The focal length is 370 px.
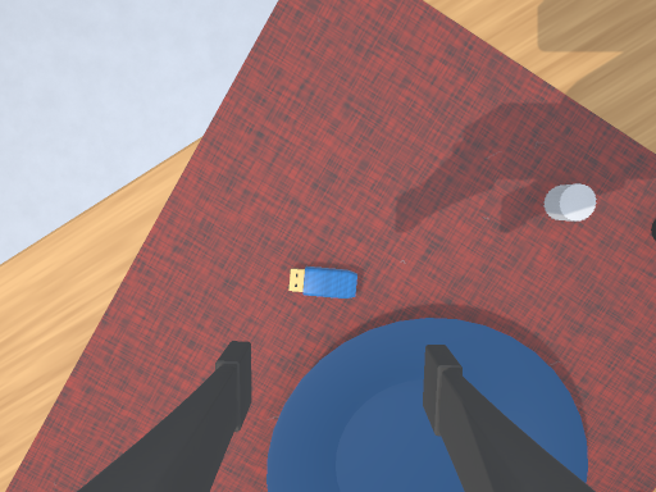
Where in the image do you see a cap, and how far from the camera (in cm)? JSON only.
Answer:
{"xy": [570, 203], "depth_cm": 21.9}

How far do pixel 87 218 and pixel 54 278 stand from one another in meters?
0.045

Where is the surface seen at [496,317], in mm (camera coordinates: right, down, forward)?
(110, 46, 242)

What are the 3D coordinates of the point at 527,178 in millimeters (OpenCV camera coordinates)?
(125, -42, 233)

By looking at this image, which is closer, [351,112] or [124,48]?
[351,112]

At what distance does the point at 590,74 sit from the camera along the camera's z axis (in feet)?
0.750

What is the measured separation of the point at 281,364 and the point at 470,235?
0.487ft

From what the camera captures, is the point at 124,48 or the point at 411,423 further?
the point at 124,48

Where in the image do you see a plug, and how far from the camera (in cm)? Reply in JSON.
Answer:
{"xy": [323, 282], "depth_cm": 22.8}

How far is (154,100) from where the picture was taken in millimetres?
997

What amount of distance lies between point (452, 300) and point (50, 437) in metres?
0.280

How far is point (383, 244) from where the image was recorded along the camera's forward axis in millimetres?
235

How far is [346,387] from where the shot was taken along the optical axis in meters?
0.234

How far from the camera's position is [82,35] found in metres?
0.977

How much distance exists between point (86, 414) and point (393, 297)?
0.708 ft

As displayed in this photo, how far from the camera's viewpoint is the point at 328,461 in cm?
24.3

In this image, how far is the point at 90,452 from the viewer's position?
0.808ft

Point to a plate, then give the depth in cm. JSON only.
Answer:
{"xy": [385, 419], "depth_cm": 24.3}

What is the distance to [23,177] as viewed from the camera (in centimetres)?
101.1
